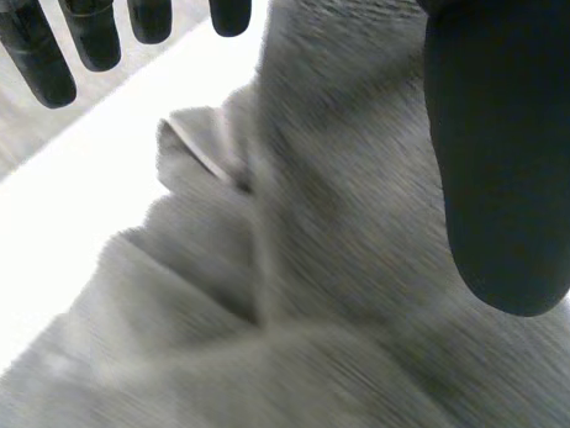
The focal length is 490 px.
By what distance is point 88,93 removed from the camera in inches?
29.94

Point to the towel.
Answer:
(347,350)

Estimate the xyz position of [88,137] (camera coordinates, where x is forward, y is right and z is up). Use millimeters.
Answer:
(676, -283, 110)

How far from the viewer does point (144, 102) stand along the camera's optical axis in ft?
2.305

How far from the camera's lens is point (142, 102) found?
705 millimetres

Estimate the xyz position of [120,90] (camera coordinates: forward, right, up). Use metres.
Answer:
(0.779, -0.271, 0.203)

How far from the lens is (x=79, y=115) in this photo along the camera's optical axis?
0.757 m

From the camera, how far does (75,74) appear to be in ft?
2.428

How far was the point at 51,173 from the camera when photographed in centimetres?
61.4

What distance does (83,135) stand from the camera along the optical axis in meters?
0.686

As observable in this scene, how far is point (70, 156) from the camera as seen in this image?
64.3cm
